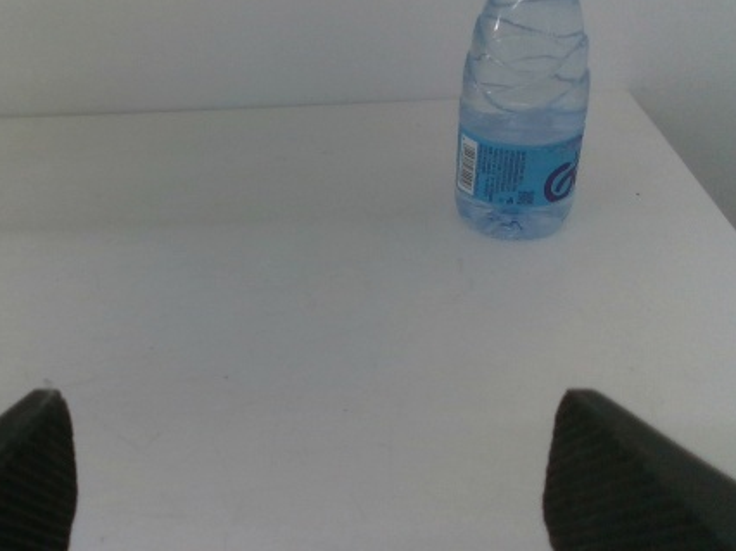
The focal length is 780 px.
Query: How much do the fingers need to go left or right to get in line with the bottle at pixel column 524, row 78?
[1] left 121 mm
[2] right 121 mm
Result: 2
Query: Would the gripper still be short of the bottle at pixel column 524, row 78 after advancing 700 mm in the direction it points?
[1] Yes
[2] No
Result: 2
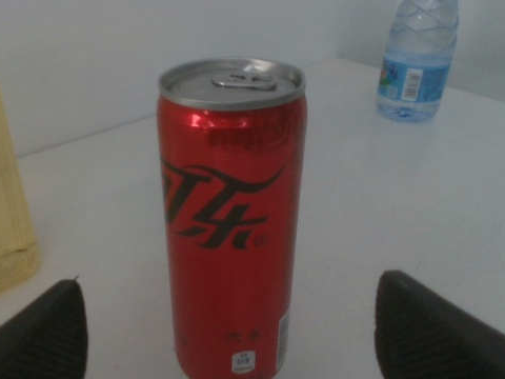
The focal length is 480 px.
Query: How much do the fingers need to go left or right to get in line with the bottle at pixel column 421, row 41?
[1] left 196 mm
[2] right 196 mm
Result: 2
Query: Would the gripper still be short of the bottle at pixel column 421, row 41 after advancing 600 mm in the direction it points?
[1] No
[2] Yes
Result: 1
